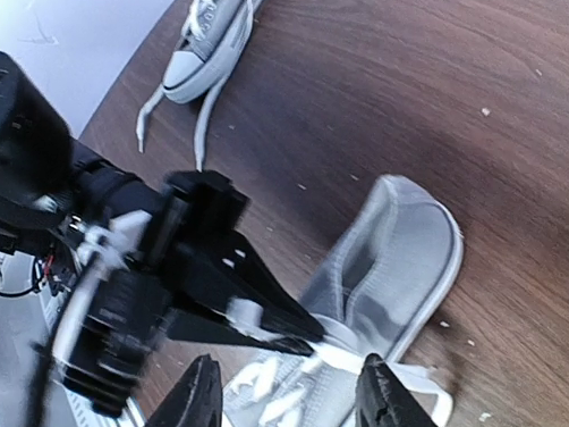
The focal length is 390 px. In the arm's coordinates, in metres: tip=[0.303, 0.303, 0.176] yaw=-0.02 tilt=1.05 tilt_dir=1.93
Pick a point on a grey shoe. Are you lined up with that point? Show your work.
Grey shoe: at (219, 26)
Spot straight below the gripper: (429, 360)
Error right in the image ≈ -0.161 m
Error up in the image ≈ 0.362 m
Image right, in the arm's axes = (cos(yaw), sin(yaw)) = (cos(-0.02), sin(-0.02)) = (1.000, -0.020)
Image up, in the arm's axes = (-sin(yaw), cos(yaw)) = (0.020, 1.000)
Move = error right × image right + error up × image up = -0.161 × (1.000, -0.020) + 0.362 × (0.020, 1.000) = (-0.154, 0.365) m
New position = tip + move = (0.303, 0.303) + (-0.154, 0.365) = (0.149, 0.668) m
Distance to move = √((-0.154)² + 0.365²) = 0.396 m
Lined up (within 0.02 m)? 0.396 ≥ 0.02, so no
